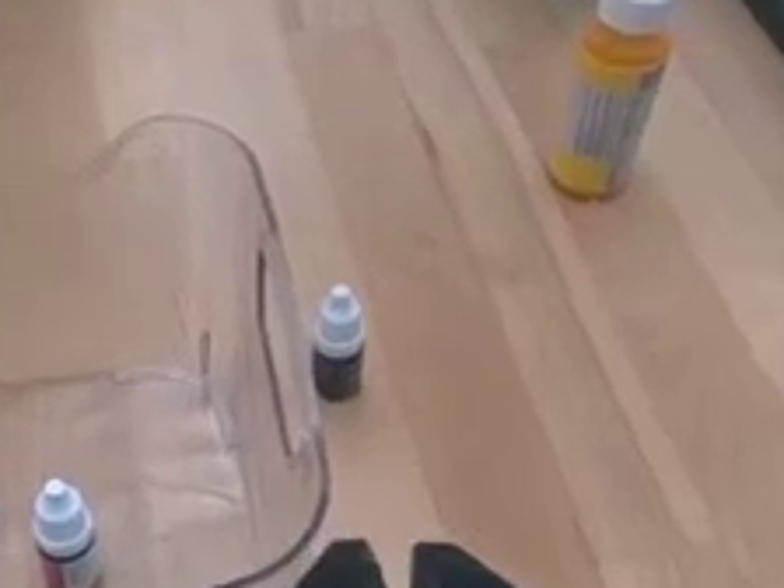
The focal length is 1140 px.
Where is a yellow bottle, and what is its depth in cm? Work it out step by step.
Location: (628, 33)
Opposite edges: (581, 43), (664, 71)
Size in the image = √((664 - 581)² + (71 - 43)²) = 88 px
True size ≈ 3.4 cm
Distance from the camera = focal length · true size / size in the image = 1140 · 3.4 / 88 = 44.0 cm
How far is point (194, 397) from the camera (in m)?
0.41
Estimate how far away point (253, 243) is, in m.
0.47
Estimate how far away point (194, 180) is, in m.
0.49
